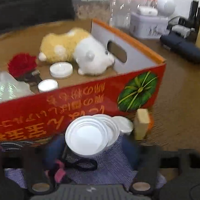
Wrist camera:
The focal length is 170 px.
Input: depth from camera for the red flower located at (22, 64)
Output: It's roughly 26.8 cm from the lens.
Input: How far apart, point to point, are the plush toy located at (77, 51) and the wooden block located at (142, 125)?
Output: Around 17.4 cm, point to point.
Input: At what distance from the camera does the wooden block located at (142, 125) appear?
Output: Close to 17.8 cm.
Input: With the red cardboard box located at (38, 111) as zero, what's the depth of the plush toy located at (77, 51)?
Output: It's 13.3 cm farther away.
